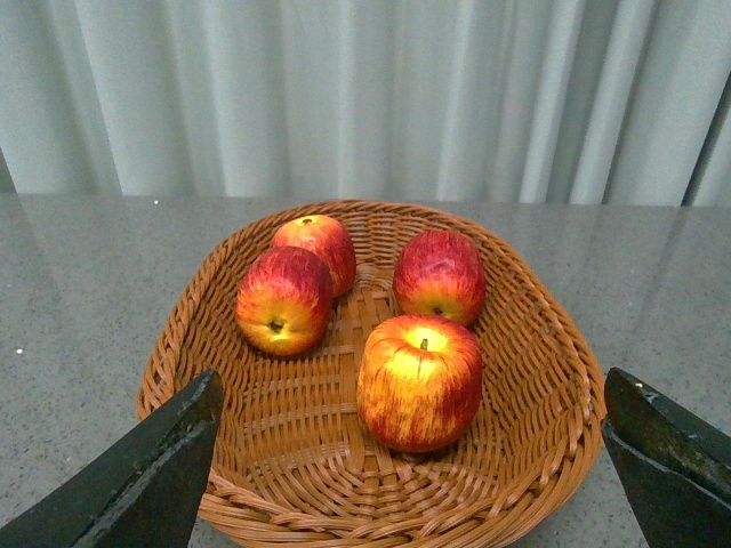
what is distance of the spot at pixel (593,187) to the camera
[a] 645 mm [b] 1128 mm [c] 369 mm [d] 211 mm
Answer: [a] 645 mm
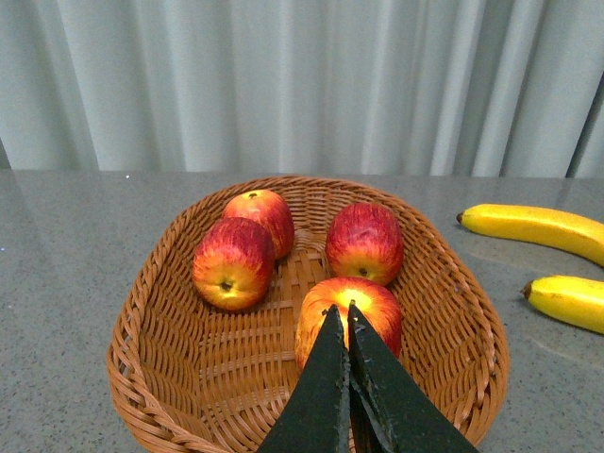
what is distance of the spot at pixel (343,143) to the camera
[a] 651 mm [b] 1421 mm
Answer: [a] 651 mm
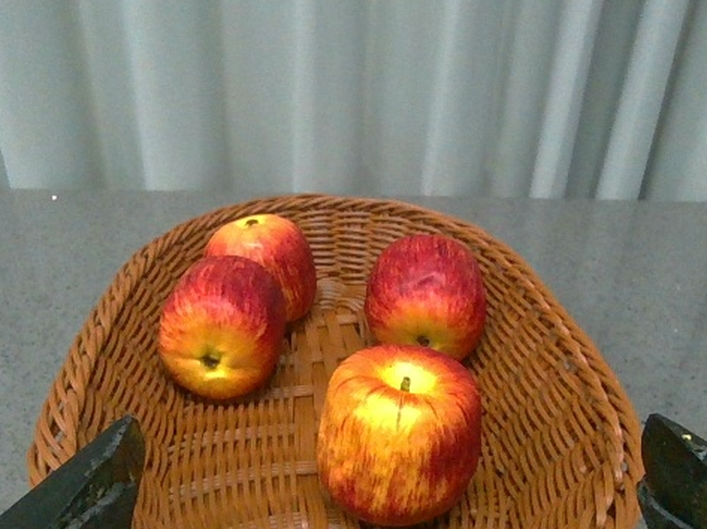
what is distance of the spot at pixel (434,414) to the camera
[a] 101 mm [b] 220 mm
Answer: [b] 220 mm
